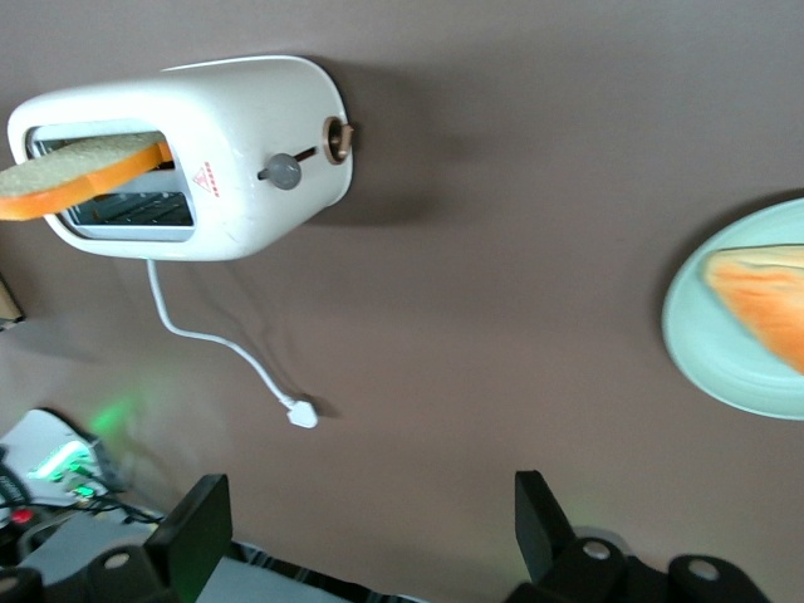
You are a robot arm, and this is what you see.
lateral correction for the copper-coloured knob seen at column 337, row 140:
left
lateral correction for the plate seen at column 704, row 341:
right
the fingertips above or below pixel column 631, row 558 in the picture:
above
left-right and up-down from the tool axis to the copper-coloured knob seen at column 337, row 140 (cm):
left: 5 / up: 16
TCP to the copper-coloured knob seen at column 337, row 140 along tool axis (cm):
27
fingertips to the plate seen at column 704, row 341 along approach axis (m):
0.26
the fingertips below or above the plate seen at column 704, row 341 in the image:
below
